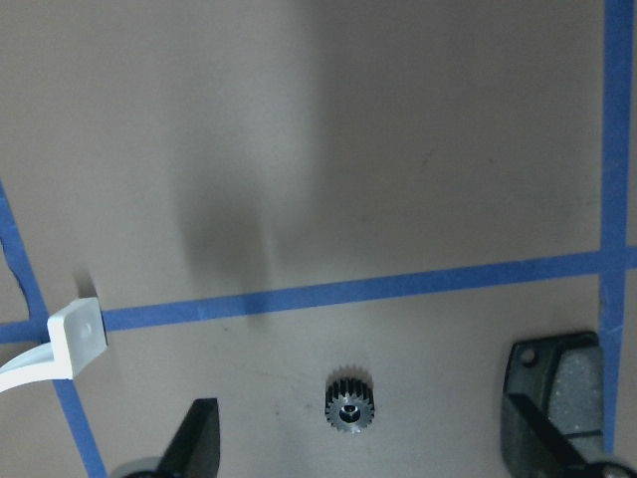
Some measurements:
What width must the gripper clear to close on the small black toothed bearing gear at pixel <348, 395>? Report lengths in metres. I'd estimate 0.020 metres.
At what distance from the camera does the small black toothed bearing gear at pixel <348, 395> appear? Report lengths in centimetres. Around 19.8 centimetres.
